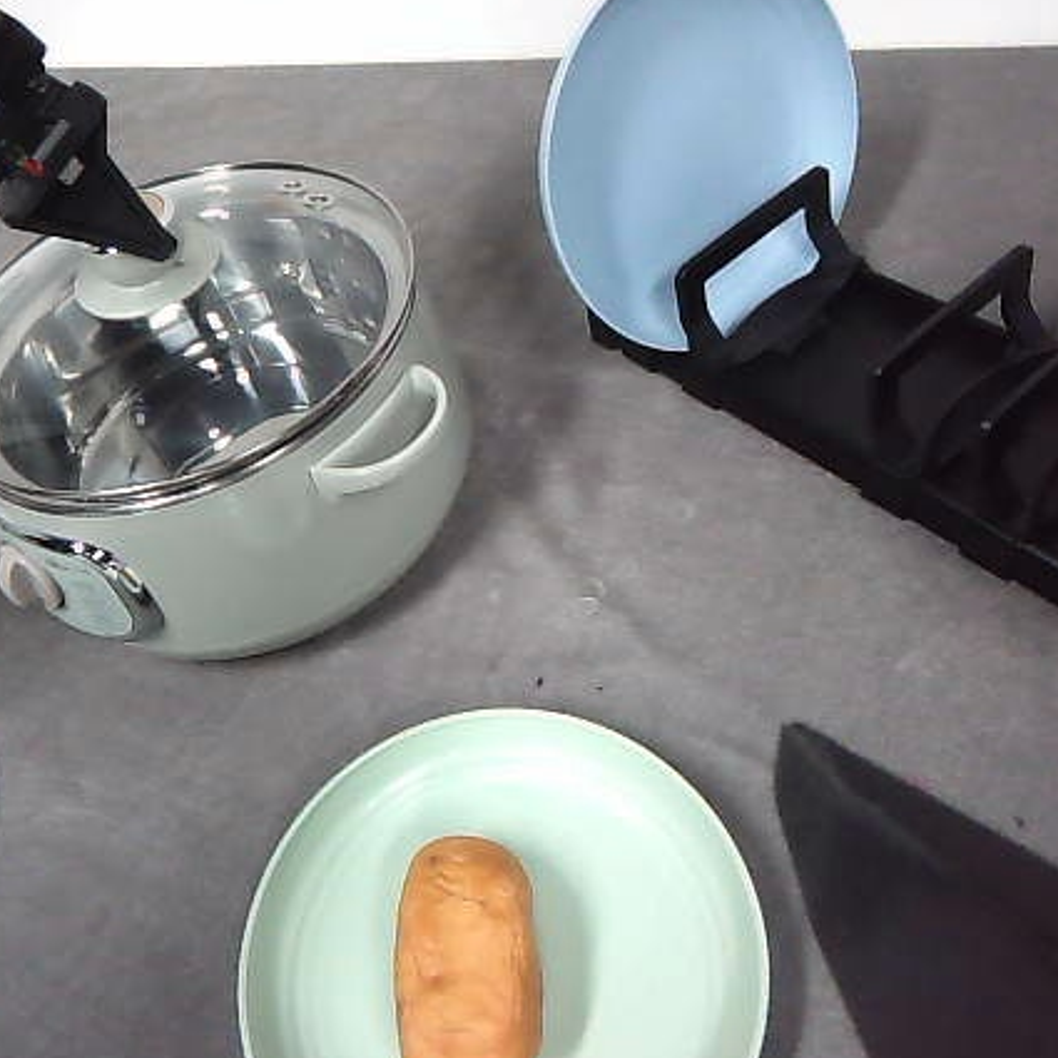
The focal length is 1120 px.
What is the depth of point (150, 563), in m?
0.49
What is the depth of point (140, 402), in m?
0.62
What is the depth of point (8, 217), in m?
0.46
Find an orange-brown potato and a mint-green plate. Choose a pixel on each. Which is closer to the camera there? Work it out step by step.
Orange-brown potato: at (469, 962), depth: about 39.5 cm
Mint-green plate: at (663, 845), depth: about 44.5 cm
Compare the depths: 39.5 < 44.5
Closer to the camera: orange-brown potato
